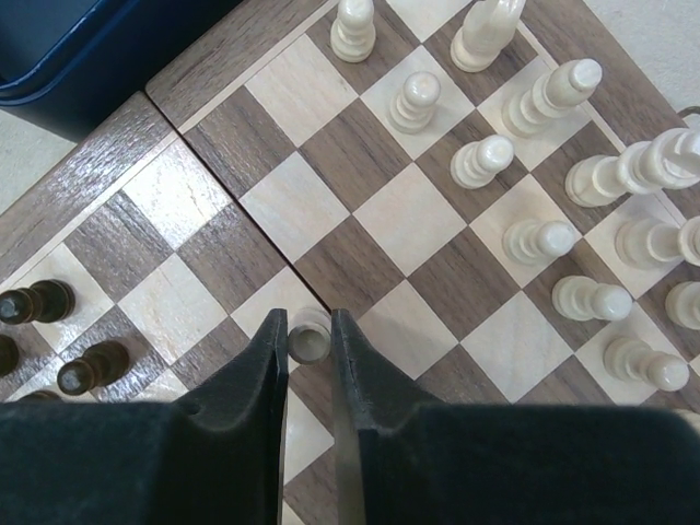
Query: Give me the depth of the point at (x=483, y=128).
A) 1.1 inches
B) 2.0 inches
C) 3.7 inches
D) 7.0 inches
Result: D
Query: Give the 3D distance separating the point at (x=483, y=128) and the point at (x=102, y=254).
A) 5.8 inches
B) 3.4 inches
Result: A
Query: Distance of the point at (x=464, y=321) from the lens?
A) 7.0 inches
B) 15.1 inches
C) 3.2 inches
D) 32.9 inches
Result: A
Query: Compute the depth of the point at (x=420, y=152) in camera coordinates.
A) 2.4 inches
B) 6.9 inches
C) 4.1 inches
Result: B
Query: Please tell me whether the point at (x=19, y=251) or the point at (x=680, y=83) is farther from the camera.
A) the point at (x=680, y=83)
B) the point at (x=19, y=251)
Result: A
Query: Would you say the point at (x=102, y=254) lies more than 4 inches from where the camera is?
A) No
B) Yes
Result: B
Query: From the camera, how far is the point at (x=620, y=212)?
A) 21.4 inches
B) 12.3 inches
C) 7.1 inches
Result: C
